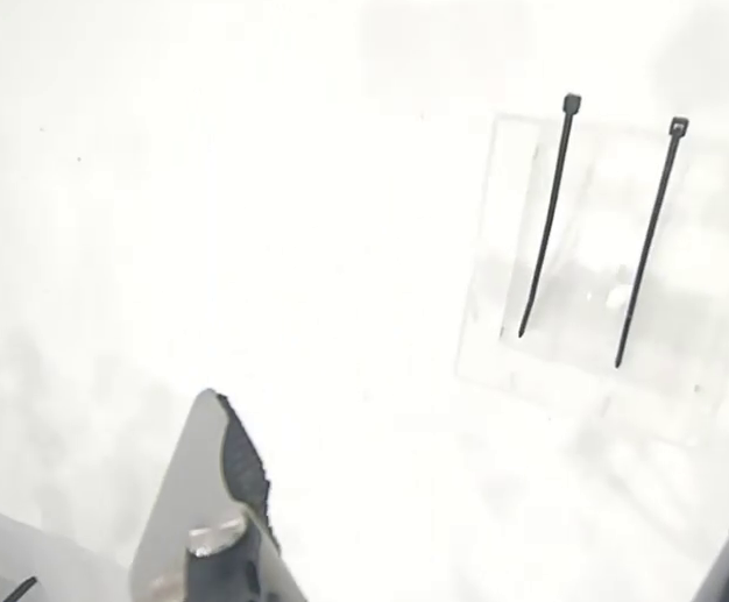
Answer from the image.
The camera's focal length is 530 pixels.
The z-distance from the camera to the spot at pixel (604,566) is 0.205m.
The distance between the lens and the spot at pixel (163,397) is 0.352m.
A straight line from the spot at pixel (573,576) to the spot at pixel (604,566) would be 0.018m long.
